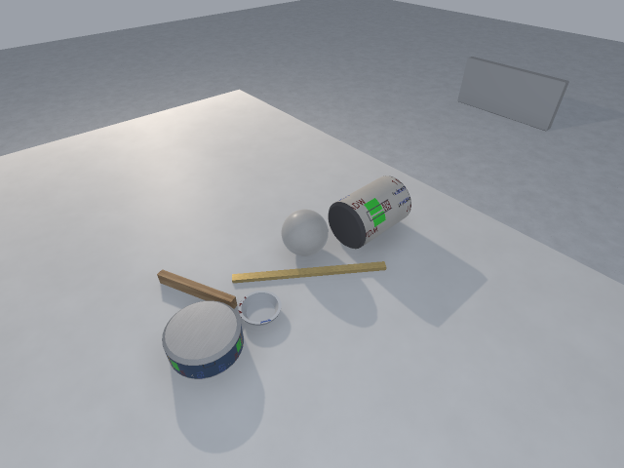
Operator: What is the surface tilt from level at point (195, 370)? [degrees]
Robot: Approx. 89 deg
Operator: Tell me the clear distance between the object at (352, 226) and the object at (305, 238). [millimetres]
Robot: Approx. 13 mm
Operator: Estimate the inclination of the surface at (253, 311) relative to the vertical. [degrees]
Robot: Approx. 89 deg
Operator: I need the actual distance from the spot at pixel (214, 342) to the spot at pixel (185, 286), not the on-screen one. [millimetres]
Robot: Approx. 117 mm
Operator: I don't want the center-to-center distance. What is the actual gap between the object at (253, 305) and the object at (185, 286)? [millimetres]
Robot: Approx. 7 mm
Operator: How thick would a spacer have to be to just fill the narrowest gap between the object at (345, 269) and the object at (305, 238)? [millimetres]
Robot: Approx. 17 mm
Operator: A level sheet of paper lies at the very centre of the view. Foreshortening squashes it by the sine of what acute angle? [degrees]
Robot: Approx. 40 deg
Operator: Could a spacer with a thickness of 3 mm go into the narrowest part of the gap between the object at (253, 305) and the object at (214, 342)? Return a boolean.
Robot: True
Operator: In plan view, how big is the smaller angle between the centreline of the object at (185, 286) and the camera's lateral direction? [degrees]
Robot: Approx. 24 deg
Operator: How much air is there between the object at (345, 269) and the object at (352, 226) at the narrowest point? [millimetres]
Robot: Approx. 24 mm
